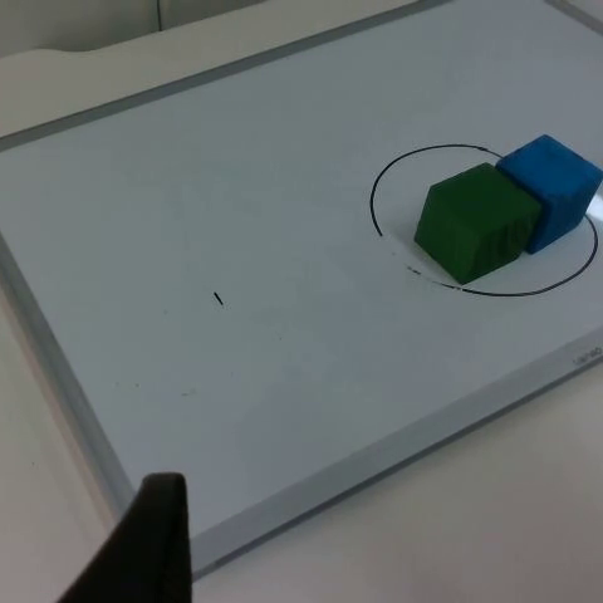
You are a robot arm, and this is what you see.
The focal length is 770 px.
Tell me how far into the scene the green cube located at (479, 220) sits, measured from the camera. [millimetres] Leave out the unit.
477
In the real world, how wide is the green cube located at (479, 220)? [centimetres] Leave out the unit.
7.3
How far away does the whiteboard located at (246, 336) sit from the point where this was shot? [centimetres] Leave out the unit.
48.7
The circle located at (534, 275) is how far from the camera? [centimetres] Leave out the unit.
51.2
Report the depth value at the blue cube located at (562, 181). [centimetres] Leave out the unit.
49.4
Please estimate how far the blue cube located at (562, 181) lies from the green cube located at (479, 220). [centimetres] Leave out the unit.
6.6
